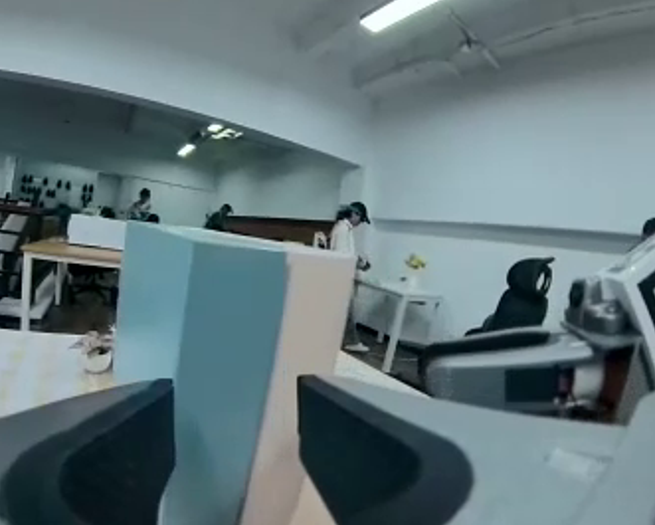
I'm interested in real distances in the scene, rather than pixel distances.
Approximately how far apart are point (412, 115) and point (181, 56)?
260.8cm

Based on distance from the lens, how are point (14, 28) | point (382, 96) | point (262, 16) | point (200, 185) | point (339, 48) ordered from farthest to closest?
point (200, 185)
point (382, 96)
point (339, 48)
point (262, 16)
point (14, 28)

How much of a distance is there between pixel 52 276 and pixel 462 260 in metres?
4.407

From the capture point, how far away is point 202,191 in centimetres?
506.4

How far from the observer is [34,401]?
30.4 centimetres

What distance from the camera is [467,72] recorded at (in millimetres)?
2839

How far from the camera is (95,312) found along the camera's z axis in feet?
7.787

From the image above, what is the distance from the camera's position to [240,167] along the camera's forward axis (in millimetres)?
5325

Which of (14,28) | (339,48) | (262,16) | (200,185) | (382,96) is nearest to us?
(14,28)

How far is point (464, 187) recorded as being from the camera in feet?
9.776

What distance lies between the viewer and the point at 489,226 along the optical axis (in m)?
2.882

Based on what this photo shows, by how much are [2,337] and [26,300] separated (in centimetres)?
155.8

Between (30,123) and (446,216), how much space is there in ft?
20.220

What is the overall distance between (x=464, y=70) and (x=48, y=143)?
5979mm

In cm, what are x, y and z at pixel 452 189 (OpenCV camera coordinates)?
(128.9, -71.1, 307.1)

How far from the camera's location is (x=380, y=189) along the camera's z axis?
12.118 feet

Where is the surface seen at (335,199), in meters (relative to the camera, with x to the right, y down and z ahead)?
(0.132, -0.893, 4.291)

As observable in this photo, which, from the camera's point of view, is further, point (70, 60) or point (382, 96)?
point (382, 96)

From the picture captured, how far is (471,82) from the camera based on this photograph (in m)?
2.825

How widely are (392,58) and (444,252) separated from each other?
7.169 ft

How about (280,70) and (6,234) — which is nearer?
(6,234)

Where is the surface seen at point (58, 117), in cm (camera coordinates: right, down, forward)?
(-427.6, -239.0, 322.0)

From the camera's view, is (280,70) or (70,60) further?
(280,70)
